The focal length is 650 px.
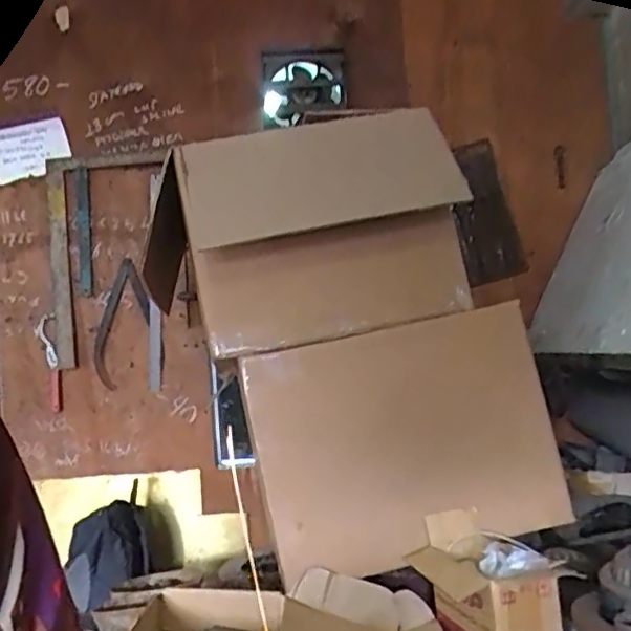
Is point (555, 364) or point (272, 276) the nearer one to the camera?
point (272, 276)

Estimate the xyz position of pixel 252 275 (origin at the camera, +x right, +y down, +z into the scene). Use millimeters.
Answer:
(-122, -78, 1247)

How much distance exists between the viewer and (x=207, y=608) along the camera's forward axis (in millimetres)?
1081

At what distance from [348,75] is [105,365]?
3.417ft

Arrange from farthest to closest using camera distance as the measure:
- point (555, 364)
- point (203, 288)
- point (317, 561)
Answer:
1. point (555, 364)
2. point (203, 288)
3. point (317, 561)

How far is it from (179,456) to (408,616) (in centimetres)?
91.7

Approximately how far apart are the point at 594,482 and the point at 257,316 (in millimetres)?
929

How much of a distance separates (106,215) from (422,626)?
1.275 meters

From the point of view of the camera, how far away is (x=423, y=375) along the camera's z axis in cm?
123.5

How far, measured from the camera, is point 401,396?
1211 mm

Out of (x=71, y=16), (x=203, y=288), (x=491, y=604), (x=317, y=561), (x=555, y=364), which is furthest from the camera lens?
(x=71, y=16)

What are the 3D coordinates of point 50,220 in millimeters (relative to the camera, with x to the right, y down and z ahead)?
(-718, -257, 1753)

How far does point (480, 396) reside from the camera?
1.273 metres

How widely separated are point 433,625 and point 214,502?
862 mm

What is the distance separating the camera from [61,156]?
1.742 metres

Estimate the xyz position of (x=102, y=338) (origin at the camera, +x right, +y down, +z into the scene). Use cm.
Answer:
(-59.3, 6.3, 179.6)

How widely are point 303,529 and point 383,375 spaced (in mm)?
308

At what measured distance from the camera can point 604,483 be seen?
1.533m

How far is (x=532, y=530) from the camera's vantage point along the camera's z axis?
1.166 meters

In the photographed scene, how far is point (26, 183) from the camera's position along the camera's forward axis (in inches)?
68.58

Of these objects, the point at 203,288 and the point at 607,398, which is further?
the point at 607,398

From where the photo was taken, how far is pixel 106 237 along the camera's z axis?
1764 millimetres

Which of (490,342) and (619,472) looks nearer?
(490,342)
